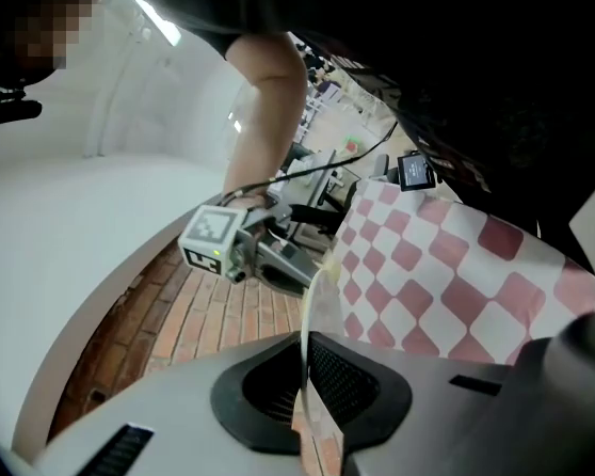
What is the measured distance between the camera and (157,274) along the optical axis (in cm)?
47.4

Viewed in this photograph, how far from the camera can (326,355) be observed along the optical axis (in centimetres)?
7.5

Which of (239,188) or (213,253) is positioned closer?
(213,253)

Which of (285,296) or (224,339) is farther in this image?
(285,296)

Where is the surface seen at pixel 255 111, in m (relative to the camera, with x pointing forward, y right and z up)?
(0.217, -0.067, 0.199)

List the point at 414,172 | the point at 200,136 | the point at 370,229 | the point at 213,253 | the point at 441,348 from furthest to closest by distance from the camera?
the point at 200,136, the point at 370,229, the point at 414,172, the point at 441,348, the point at 213,253

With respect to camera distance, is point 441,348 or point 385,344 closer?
point 441,348

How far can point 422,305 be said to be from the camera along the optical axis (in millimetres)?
279

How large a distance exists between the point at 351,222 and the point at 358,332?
40.6cm

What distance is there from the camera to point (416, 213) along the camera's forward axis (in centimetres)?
36.5

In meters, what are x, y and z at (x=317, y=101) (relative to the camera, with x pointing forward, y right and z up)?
(2.506, 0.340, 2.527)

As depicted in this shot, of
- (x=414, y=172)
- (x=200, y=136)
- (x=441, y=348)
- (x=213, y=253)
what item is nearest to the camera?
(x=213, y=253)

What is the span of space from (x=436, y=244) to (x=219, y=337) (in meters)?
0.622

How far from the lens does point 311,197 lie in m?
1.051

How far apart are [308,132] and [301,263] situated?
3.323 m

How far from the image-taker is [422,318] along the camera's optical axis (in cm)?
26.8

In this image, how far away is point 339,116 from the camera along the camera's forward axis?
203.7 cm

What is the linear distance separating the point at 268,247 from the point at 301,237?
1099 mm

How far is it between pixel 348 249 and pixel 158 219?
0.766m

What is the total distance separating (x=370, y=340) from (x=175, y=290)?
0.637 metres

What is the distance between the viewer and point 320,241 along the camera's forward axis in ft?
4.162

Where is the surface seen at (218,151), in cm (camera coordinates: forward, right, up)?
(247.1, -136.2, 150.9)

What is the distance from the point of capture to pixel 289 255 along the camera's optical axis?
19.6cm
